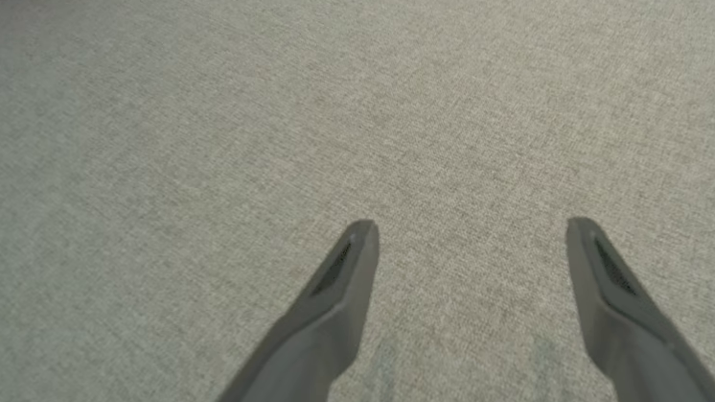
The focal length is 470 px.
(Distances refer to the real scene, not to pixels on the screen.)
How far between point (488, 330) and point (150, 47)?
0.724 feet

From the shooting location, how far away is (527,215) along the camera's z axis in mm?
159

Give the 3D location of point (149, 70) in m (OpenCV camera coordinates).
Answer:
(-0.099, -0.063, 0.249)

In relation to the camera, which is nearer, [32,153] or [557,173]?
[557,173]

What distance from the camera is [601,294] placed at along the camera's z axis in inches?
3.03

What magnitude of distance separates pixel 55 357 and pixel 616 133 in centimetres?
21.6

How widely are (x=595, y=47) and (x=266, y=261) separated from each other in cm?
17.3

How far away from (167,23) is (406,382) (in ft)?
0.752

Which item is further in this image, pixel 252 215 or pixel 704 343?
pixel 252 215

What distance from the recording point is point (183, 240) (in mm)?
186

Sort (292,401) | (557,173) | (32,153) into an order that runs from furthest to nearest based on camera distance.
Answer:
(32,153)
(557,173)
(292,401)

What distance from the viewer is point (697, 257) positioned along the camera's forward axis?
0.137 meters

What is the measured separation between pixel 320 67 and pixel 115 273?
0.118 metres

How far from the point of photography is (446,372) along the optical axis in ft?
0.450

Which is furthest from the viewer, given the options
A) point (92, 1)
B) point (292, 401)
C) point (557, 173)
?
point (92, 1)

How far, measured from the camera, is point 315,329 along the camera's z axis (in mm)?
79

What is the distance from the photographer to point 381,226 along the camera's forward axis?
16.9cm

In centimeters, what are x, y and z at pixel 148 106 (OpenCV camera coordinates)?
(-9.3, -4.3, 23.3)

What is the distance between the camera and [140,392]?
160 millimetres

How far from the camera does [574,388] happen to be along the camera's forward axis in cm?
12.5

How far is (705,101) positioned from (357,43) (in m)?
0.161

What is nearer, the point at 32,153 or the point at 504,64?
the point at 504,64

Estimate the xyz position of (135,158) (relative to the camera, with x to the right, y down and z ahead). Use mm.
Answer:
(-90, -18, 216)
